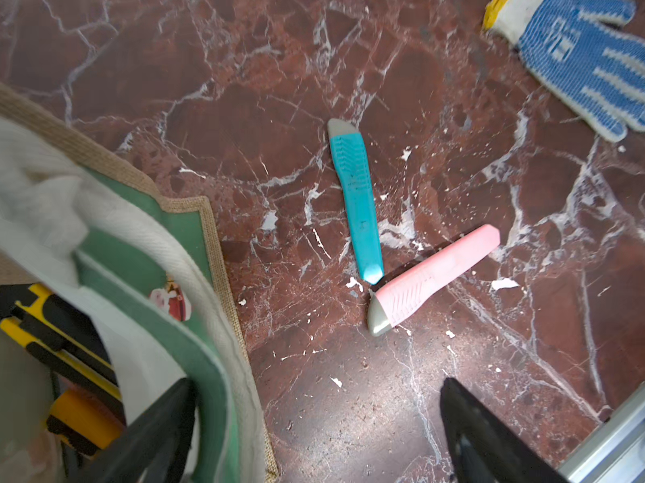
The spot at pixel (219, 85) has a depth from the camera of 11.2 inches.
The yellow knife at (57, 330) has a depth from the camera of 8.0 inches.
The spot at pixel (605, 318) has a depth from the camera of 10.9 inches.
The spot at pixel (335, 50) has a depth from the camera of 11.7 inches.
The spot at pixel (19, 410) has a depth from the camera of 7.9 inches.
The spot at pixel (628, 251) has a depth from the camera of 11.3 inches.
